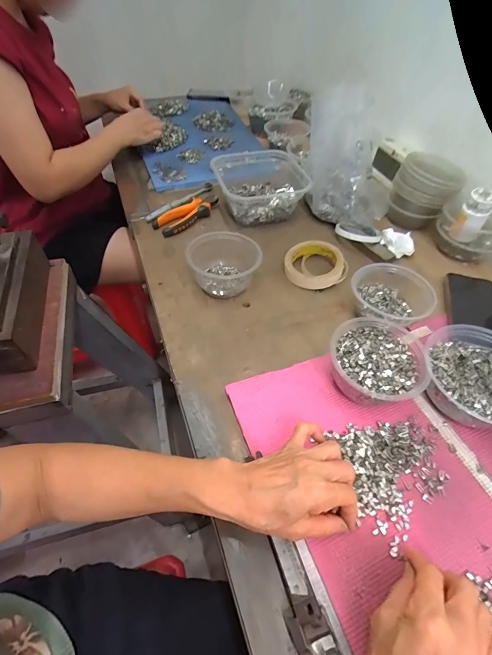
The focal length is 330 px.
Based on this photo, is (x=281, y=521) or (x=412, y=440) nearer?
(x=281, y=521)

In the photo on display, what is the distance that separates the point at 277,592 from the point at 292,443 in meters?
0.135

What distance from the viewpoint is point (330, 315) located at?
20.69 inches

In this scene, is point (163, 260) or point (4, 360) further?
point (163, 260)

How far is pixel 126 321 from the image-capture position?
1.265 meters

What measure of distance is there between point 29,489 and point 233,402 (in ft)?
0.720

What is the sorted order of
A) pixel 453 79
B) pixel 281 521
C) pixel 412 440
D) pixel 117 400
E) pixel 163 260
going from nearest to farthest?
pixel 281 521 < pixel 412 440 < pixel 163 260 < pixel 453 79 < pixel 117 400

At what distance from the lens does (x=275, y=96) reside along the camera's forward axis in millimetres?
927

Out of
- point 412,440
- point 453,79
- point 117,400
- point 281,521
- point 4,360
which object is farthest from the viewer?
point 117,400

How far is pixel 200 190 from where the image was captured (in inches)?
28.29

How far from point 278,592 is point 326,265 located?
1.582ft

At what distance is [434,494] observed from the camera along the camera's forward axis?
356 millimetres

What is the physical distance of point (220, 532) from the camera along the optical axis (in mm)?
342

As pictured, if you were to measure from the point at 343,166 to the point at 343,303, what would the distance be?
30.1cm

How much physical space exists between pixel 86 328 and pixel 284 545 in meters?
0.630

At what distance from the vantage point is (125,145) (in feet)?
2.504

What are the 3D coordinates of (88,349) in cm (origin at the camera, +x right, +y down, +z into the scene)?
(-39.8, 5.7, 84.2)

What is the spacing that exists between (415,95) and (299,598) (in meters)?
0.920

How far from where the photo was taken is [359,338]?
1.390 feet

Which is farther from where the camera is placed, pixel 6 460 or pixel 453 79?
pixel 453 79

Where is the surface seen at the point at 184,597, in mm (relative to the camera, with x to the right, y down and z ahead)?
(-84, 372, 459)

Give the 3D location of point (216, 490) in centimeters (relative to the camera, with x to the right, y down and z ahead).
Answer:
(-2.6, 14.7, 30.1)

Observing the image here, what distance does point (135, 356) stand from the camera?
93.3 centimetres
